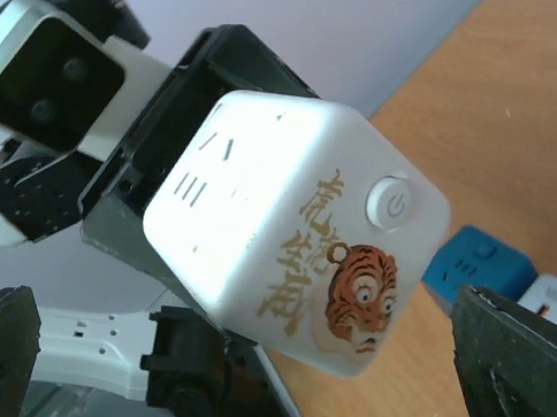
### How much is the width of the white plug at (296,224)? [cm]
~7.3 cm.

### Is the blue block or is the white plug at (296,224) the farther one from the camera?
The blue block.

